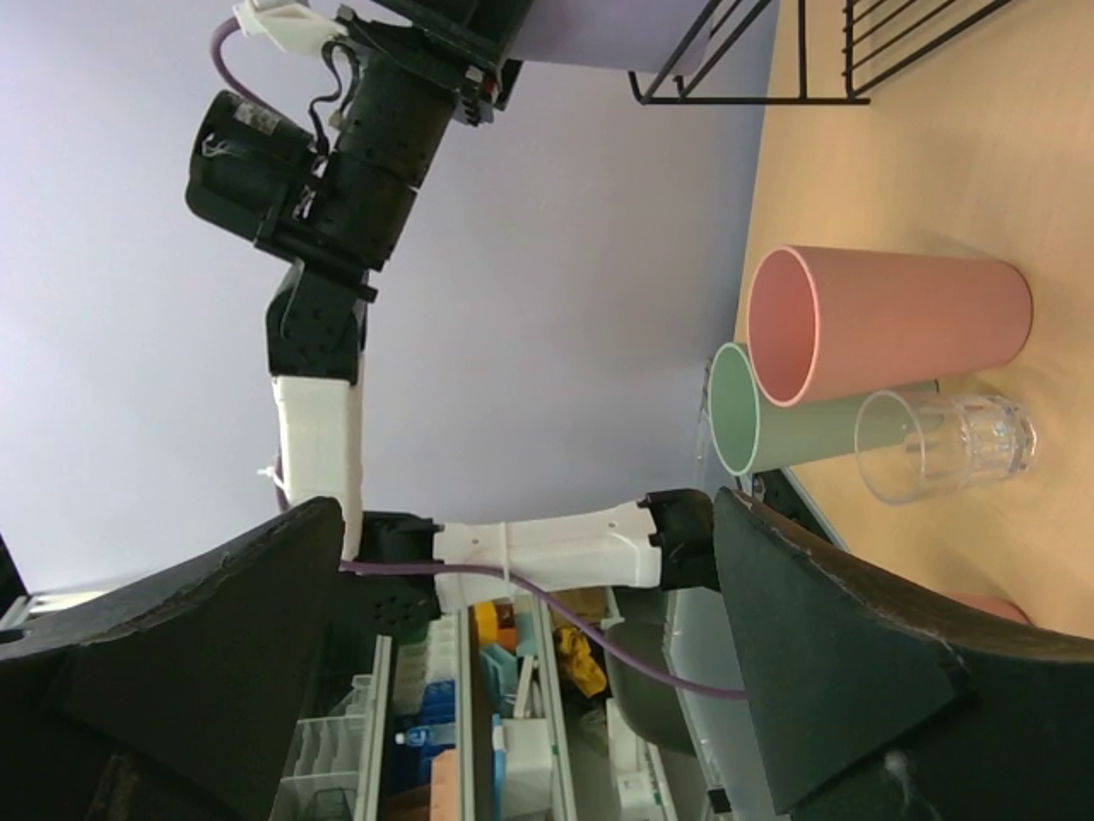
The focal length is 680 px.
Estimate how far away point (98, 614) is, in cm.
8.2
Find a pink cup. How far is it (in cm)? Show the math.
Position in the image: (845, 324)
Edges: (877, 251), (900, 384)
Size in pixels = √((900 - 877)² + (384 - 251)²) = 135 px
True size ≈ 7.0 cm
Depth = focal length × true size / size in pixels = 680 × 7.0 / 135 = 35.3 cm
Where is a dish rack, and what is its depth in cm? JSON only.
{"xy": [891, 35], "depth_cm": 44.0}
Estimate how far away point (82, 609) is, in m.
0.086
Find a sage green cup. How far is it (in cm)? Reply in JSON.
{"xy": [761, 435], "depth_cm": 40.3}
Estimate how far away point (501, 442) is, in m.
0.871
